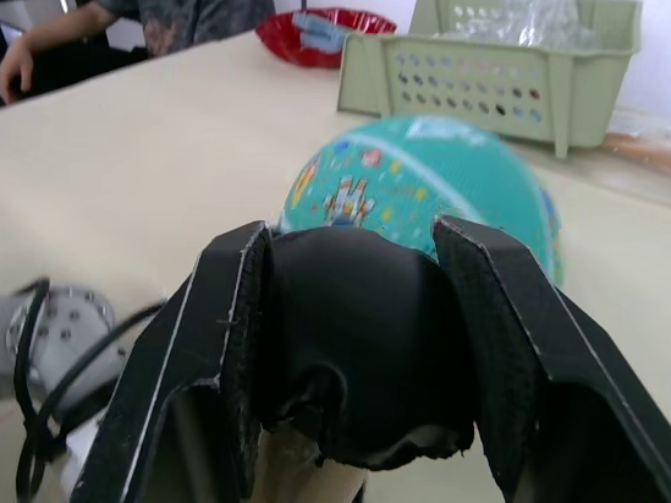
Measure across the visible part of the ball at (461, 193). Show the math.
Real size ≈ 14.5 cm
Edges: (306, 164), (556, 211)
Size in pixels = sqrt((556 - 306)^2 + (211 - 164)^2) = 254 px
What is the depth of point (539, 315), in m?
0.061
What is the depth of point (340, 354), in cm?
7.1
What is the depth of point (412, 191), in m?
0.238
